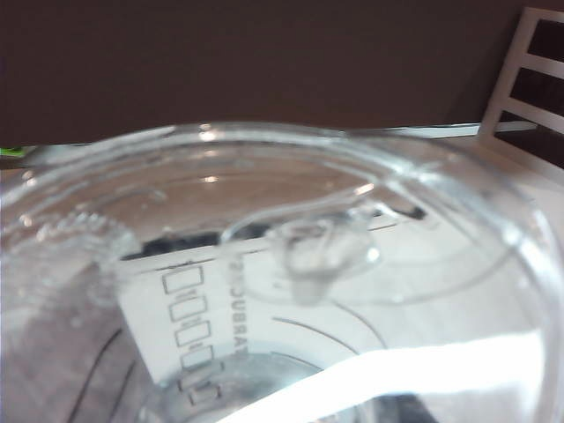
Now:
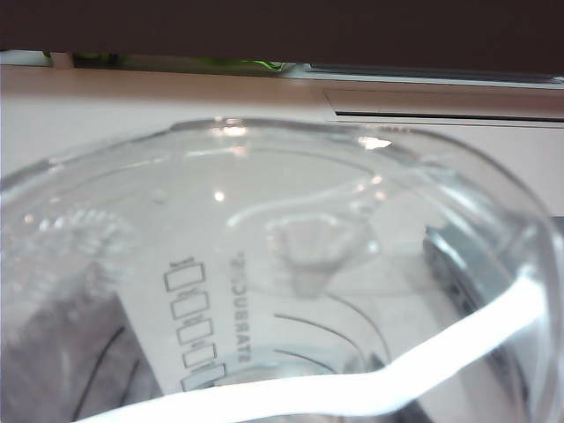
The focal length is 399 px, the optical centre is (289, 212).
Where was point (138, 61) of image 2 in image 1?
out of view
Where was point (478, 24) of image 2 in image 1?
[308, 75]
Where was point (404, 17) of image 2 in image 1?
[206, 70]
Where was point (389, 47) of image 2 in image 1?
[193, 112]
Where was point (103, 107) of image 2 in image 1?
out of view
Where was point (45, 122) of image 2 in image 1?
out of view
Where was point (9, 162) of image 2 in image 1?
out of view
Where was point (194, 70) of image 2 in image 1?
out of view
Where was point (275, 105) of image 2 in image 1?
out of view
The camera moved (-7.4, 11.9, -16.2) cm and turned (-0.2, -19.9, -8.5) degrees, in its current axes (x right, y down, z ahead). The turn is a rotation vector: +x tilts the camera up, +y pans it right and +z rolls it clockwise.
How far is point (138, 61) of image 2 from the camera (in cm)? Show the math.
Same point in image 1: out of view, so can't triangulate
Estimated depth ~ 49.9 cm
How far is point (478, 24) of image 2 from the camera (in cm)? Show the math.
Same point in image 1: (308, 75)
Lens distortion: small
With the camera's turn undone = (308, 75) rotated by (0.2, 19.9, 8.5) degrees = (478, 76)
Shift in y = 76 - 24 = 52 px
Pixels from centre = 76 - 212 = -136 px
Depth = (focal length * move down - pixels from centre * move ahead) / shift = (399 * 11.9 - (-136) * (-16.2)) / 52 = (4748.1 - 2203.2) / 52 = 2544.9 / 52 = 48.9 cm
